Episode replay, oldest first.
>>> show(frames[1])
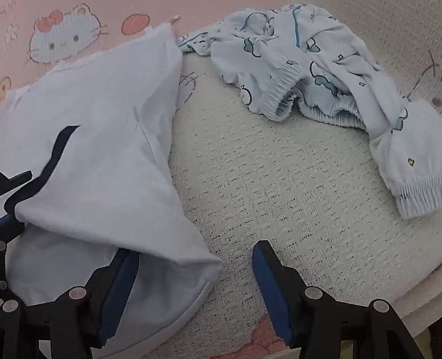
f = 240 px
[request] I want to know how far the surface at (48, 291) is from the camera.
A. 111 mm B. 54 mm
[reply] A.
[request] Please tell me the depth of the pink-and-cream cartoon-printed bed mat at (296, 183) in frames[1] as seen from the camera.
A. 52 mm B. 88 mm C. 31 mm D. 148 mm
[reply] D.
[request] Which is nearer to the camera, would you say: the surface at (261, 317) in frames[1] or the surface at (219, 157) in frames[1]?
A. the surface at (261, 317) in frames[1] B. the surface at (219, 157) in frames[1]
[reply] A.
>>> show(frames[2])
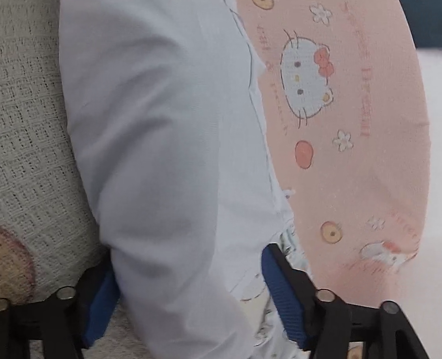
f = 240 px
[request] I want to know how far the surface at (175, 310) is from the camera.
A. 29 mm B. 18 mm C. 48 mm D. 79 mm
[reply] D.
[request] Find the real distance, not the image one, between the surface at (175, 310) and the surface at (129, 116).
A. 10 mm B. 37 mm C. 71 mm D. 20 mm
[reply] C.
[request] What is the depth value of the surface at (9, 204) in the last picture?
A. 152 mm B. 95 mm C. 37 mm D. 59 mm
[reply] D.
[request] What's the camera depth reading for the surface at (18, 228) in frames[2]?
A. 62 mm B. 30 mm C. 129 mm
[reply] A.
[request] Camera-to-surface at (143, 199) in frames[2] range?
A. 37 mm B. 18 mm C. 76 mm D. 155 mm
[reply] C.
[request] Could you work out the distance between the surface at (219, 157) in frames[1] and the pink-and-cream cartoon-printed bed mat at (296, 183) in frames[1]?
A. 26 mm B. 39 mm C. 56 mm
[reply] C.
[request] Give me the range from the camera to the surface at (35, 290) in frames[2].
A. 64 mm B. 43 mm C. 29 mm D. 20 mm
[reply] A.
